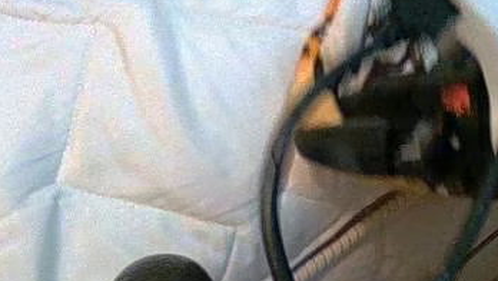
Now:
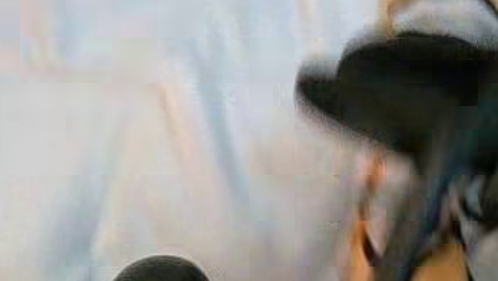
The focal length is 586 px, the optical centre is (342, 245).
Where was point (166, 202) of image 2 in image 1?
[126, 133]
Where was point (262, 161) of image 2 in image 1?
[215, 94]
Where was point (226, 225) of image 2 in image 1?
[183, 154]
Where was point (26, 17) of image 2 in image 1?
out of view
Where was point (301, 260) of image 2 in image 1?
[254, 186]
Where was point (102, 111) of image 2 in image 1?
[62, 47]
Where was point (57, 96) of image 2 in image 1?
[18, 34]
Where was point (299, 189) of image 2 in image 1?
[251, 120]
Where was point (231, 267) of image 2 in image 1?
[188, 192]
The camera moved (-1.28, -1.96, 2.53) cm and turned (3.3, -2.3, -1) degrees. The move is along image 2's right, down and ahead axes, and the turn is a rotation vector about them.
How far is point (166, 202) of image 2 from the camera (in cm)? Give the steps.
Same point in image 1: (126, 133)
Lens distortion: small
Corrected for the turn = (126, 133) rotated by (-3.3, 2.3, 1) degrees = (156, 165)
Shift in y = 165 − 202 = -37 px
Pixels from centre = 165 − 245 = -80 px
Depth = (focal length × move down − pixels from centre × move ahead) ÷ shift = (586 × (-1.96) − (-80) × 2.53) ÷ (-37) = (-1148.56 − (-202.4)) ÷ (-37) = -946.16 ÷ (-37) = 25.6 cm
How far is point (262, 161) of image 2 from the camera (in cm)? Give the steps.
Same point in image 1: (215, 94)
Lens distortion: small
Corrected for the turn = (215, 94) rotated by (-3.3, 2.3, 1) degrees = (243, 129)
Shift in y = 129 − 161 = -32 px
Pixels from centre = 129 − 245 = -116 px
Depth = (focal length × move down − pixels from centre × move ahead) ÷ shift = (586 × (-1.96) − (-116) × 2.53) ÷ (-32) = (-1148.56 − (-293.48)) ÷ (-32) = -855.08 ÷ (-32) = 26.7 cm
